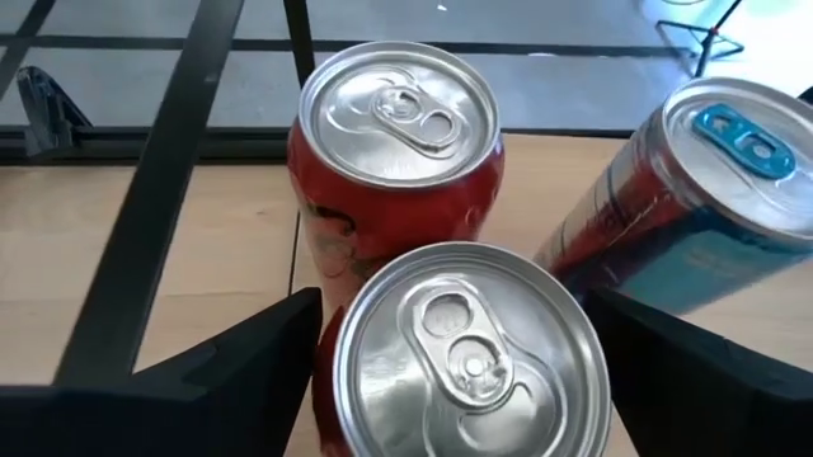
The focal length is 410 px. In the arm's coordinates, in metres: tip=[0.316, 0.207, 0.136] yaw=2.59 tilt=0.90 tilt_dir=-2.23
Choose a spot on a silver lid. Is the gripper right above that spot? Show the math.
Silver lid: pixel (470, 370)
Where the gripper would land: (448, 304)
Offset right in the image ≈ -0.003 m
Offset up in the image ≈ -0.023 m
Image right, in the arm's axes = (cos(yaw), sin(yaw)) = (cos(2.59), sin(2.59)) = (-0.852, 0.524)
Image up, in the arm's axes = (-sin(yaw), cos(yaw)) = (-0.524, -0.852)
Move = offset right * image right + offset up * image up = -0.003 * (-0.852, 0.524) + (-0.023) * (-0.524, -0.852) = (0.015, 0.018) m
Goal = tip + move = (0.316, 0.207) + (0.015, 0.018) = (0.331, 0.225) m
Length of the move = sqrt(0.015^2 + 0.018^2) = 0.023 m
Lined up (within 0.02 m)? 0.023 >= 0.02, so no
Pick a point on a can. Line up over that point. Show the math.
Can: pixel (687, 226)
Where the gripper would land: (448, 304)
Offset right in the image ≈ 0.060 m
Offset up in the image ≈ 0.016 m
Image right, in the arm's axes = (cos(yaw), sin(yaw)) = (cos(2.59), sin(2.59)) = (-0.852, 0.524)
Image up, in the arm's axes = (-sin(yaw), cos(yaw)) = (-0.524, -0.852)
Move = offset right * image right + offset up * image up = 0.060 * (-0.852, 0.524) + 0.016 * (-0.524, -0.852) = (-0.060, 0.018) m
Goal = tip + move = (0.316, 0.207) + (-0.060, 0.018) = (0.256, 0.225) m
Length of the move = sqrt((-0.060)^2 + 0.018^2) = 0.063 m
Lined up before the move (within 0.02 m)? 0.063 >= 0.02, so no
